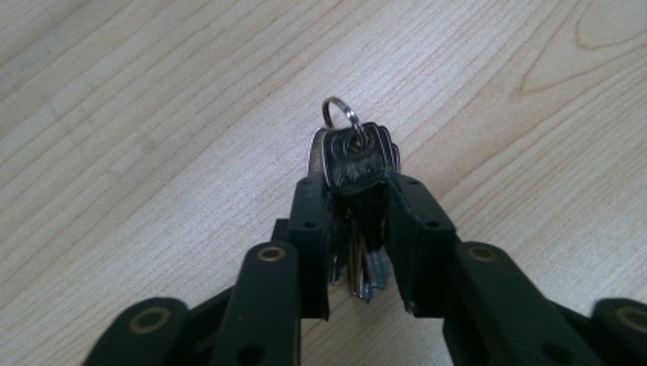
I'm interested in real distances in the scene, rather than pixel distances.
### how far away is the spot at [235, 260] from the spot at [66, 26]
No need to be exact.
4 inches

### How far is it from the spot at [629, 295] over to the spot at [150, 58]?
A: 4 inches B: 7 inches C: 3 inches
B

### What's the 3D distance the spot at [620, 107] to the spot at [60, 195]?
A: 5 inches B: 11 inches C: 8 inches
C

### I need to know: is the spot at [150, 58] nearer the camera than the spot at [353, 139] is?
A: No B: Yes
A

